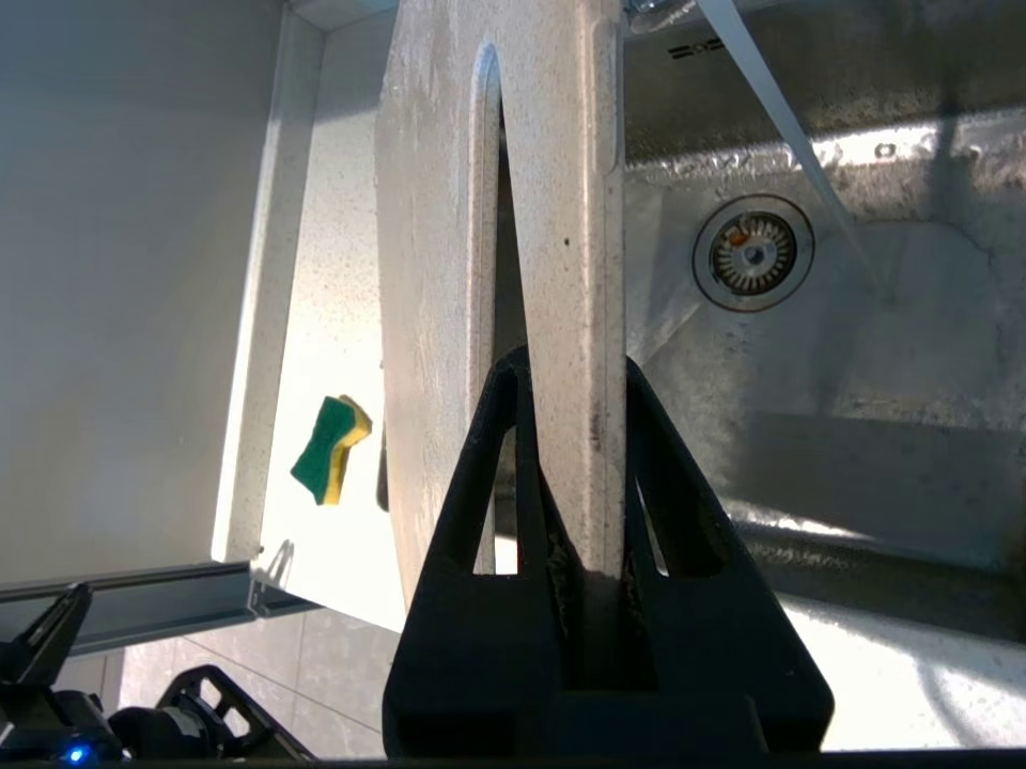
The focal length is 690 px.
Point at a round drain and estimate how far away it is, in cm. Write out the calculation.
Pixel: (752, 249)
Edges: (694, 253), (811, 253)
Apparent size = 811 − 694 = 117 px
Actual size ≈ 11.5 cm
Distance = focal length × actual size / apparent size = 690 × 11.5 / 117 = 67.8 cm
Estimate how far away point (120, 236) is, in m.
0.622
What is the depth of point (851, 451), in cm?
61.1
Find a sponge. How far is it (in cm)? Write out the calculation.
Pixel: (344, 423)
Edges: (312, 491), (354, 401)
Apparent size = √((354 − 312)² + (491 − 401)²) = 99 px
Actual size ≈ 10.2 cm
Distance = focal length × actual size / apparent size = 690 × 10.2 / 99 = 71.1 cm
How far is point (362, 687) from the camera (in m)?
1.835
